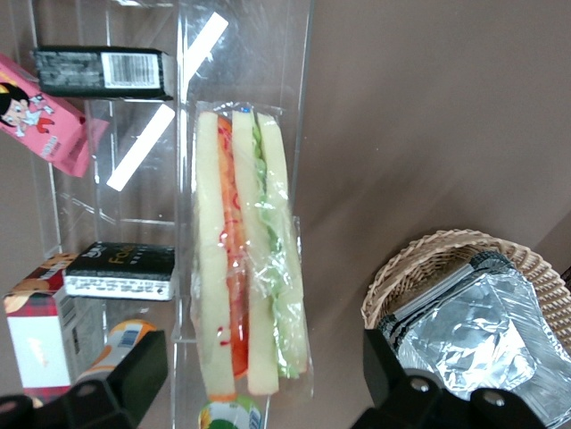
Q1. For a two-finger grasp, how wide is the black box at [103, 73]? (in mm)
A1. Best guess: 30 millimetres.

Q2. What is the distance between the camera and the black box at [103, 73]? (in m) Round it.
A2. The depth is 0.21 metres.

